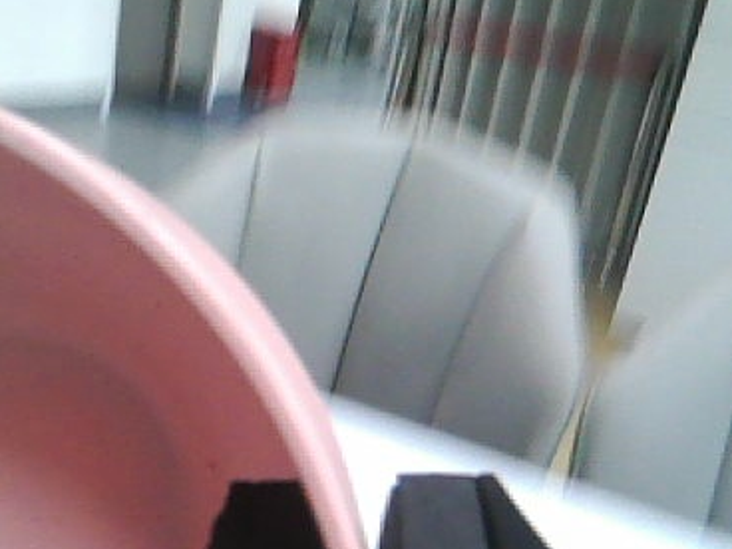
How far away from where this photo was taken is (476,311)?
3.067ft

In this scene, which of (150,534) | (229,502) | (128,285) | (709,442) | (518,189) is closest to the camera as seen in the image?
(229,502)

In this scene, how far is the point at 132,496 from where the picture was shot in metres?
0.161

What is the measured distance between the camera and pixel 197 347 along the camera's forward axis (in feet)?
0.451

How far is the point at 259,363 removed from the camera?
102 millimetres

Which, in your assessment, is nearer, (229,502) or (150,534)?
(229,502)

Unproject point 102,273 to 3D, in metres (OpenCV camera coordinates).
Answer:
(-0.038, 0.000, 0.139)

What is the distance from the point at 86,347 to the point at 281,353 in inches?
2.20

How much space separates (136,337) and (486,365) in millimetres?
777

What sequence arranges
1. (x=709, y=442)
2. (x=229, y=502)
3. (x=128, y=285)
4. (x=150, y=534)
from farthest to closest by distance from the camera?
(x=709, y=442)
(x=150, y=534)
(x=128, y=285)
(x=229, y=502)

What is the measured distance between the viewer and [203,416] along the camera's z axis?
14.7cm

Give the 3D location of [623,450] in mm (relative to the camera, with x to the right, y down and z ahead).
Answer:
(219, 150, 840)

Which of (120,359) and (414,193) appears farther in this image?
(414,193)

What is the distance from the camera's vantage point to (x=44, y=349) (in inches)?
6.15

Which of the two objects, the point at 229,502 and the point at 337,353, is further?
the point at 337,353

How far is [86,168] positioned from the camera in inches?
4.22

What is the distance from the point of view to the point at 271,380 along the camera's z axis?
0.101 meters

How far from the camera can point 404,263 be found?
997mm

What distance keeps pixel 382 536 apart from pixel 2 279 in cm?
7.4

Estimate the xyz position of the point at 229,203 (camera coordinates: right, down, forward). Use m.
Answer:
(-0.140, -0.073, 1.004)

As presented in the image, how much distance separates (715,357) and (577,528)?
29.2 centimetres

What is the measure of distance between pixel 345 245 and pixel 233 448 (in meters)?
0.878
